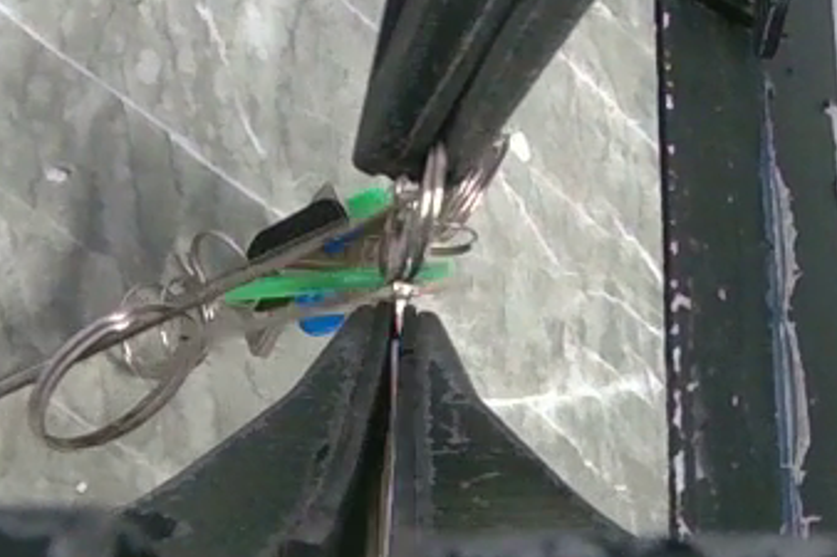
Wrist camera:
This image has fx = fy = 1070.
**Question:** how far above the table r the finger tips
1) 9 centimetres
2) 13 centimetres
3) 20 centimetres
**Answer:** 2

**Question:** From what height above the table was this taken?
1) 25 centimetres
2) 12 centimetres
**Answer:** 1

